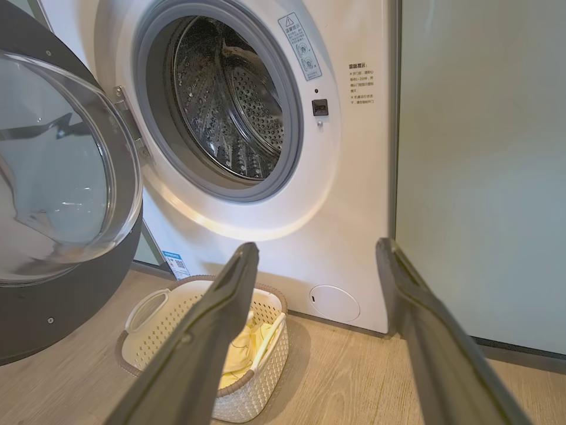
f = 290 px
Q: Depth of point 184,340 from the viewer? Reply in plain English.
A: Measured from the camera, point 184,340 is 71 millimeters away.
Q: Identify the one closer to the camera: point 279,63 or point 145,252. Reply in plain English.
A: Comparing how far point 279,63 and point 145,252 are from the camera, the nearer is point 279,63.
Q: Need the camera-distance difference: point 279,160 minus point 346,104. Reply in plain English.
A: Along the optical axis, point 279,160 lies beyond point 346,104 by 121 millimeters.
Q: Tell me the distance from the viewpoint to point 344,281. Reply in plain English.
A: Point 344,281 has a depth from the camera of 543 millimeters.
Q: Measure the straight-line distance from point 346,104 to point 344,281. Reply in plain English.
A: The Euclidean distance from point 346,104 to point 344,281 measures 328 millimeters.
Q: Check whether the distance from the camera to point 533,252 exceeds 800 millimeters. (Y/N)
A: N
Q: Distance between point 145,252 and point 184,340 please
Reply in plain English.
A: Between point 145,252 and point 184,340, the distance is 882 millimeters.
